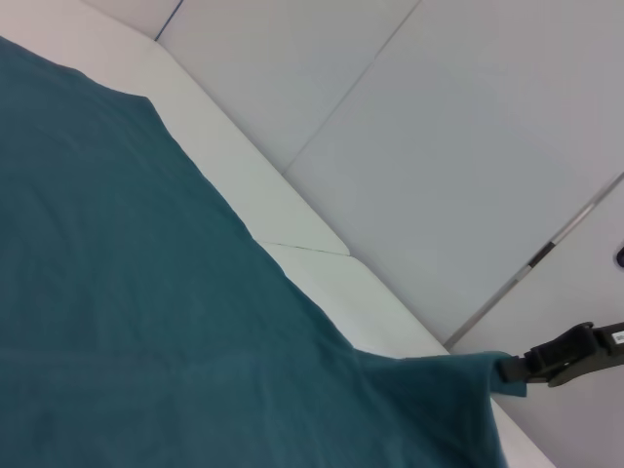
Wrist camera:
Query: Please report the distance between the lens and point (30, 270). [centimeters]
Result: about 35.1 centimeters
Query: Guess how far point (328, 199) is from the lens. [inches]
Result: about 36.5 inches
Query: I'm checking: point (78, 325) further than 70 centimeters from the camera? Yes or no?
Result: no
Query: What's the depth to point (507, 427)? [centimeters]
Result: about 73.3 centimeters
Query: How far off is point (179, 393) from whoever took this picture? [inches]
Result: about 13.9 inches
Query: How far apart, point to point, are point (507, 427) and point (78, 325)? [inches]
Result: about 22.5 inches
